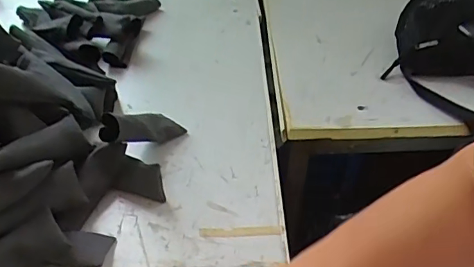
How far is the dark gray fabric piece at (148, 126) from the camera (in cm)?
50.2
